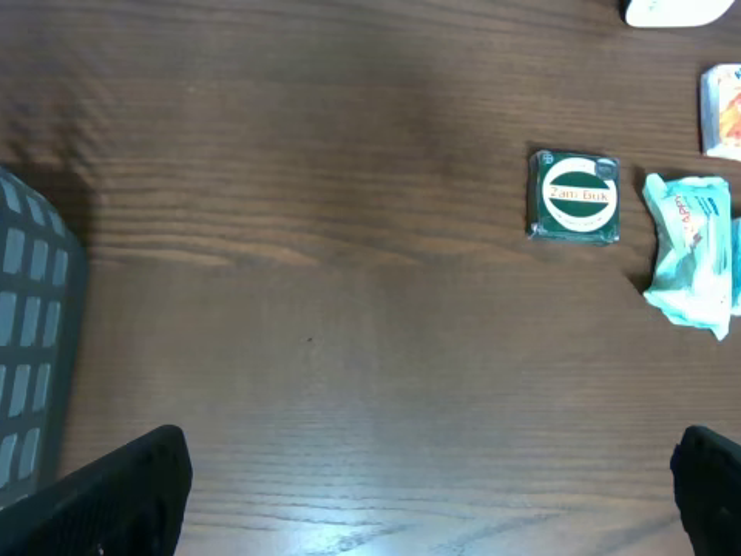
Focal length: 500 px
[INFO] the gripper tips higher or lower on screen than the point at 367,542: Higher
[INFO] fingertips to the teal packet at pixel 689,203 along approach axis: 28.6 centimetres
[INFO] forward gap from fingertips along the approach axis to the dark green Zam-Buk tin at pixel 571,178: 28.9 centimetres
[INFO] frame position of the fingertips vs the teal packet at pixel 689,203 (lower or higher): Lower
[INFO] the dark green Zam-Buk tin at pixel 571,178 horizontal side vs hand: Right
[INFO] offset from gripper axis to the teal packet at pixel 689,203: Right by 19.4 centimetres, then down by 3.9 centimetres
